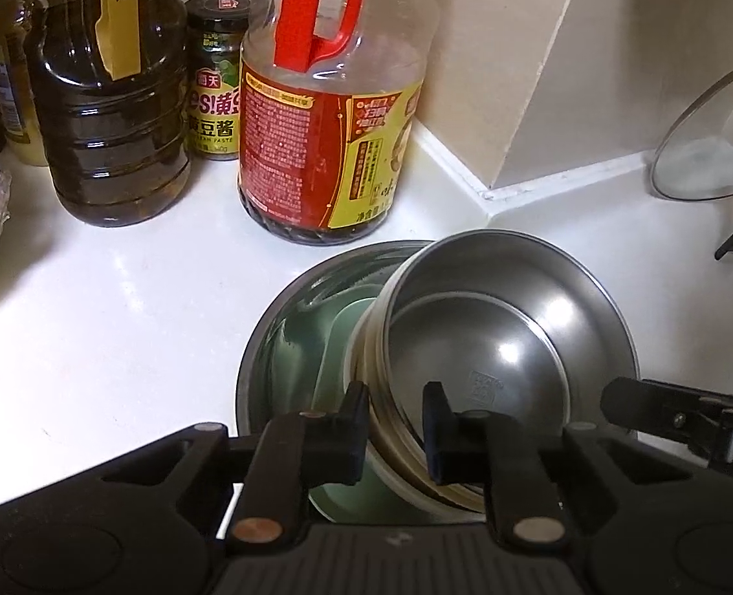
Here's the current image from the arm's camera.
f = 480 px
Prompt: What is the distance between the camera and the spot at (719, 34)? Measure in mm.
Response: 293

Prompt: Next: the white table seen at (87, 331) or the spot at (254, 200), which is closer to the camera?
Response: white table seen at (87, 331)

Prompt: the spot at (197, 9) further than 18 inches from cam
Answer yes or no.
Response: no

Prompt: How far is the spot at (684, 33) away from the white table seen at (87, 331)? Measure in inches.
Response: 18.6

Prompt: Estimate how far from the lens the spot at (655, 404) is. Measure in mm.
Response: 148

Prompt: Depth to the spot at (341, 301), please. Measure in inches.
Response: 10.8

